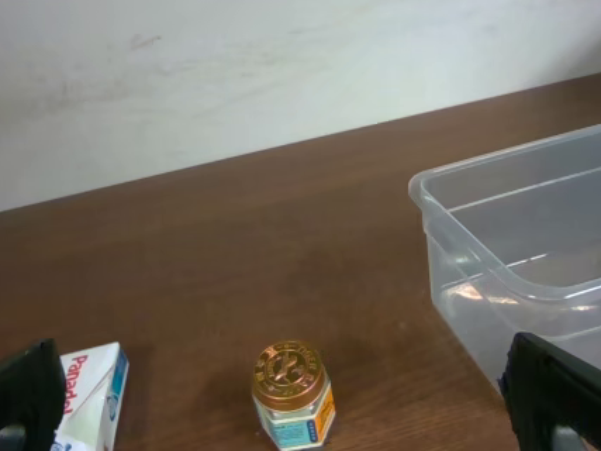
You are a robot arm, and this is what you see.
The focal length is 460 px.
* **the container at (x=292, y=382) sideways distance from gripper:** Right 0.2 cm
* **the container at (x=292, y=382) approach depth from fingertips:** 9.9 cm
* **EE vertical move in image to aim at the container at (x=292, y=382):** Down
